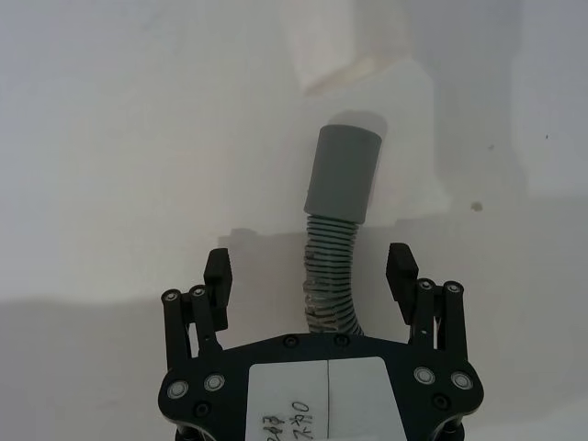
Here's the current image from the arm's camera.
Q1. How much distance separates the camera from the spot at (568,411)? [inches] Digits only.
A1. 7.0

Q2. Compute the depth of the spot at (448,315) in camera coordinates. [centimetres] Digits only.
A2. 14.0

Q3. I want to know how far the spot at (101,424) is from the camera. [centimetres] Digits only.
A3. 20.1

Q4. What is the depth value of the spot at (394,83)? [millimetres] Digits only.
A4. 176

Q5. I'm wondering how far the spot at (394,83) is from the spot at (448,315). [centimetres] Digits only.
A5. 11.1

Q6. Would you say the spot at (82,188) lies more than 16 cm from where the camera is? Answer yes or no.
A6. Yes

